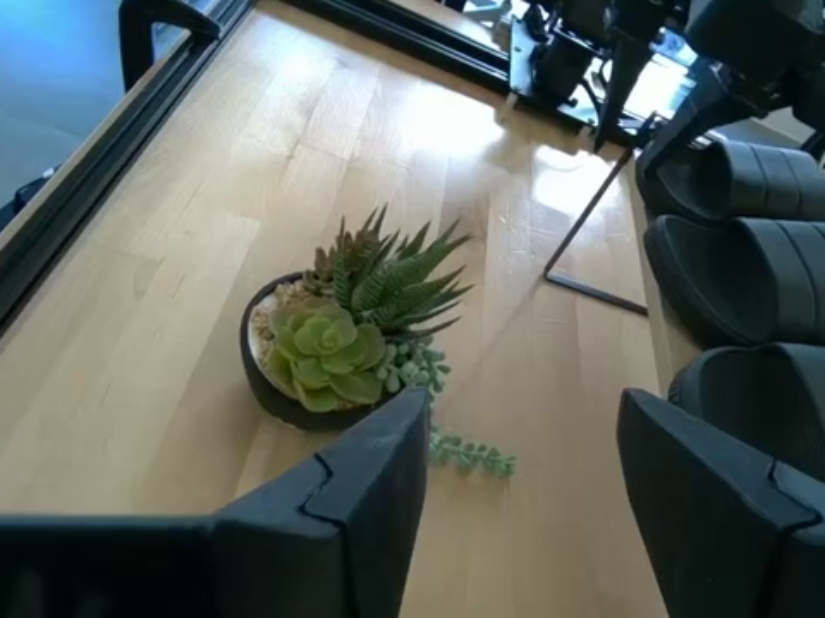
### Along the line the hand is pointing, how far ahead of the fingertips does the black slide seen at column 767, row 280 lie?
The black slide seen at column 767, row 280: 17.6 cm.

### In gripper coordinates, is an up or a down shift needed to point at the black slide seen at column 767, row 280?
It's down.

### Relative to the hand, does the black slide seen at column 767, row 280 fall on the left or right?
Right, as far as I can tell.

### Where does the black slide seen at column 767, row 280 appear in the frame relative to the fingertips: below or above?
The black slide seen at column 767, row 280 appears above the fingertips in the frame.

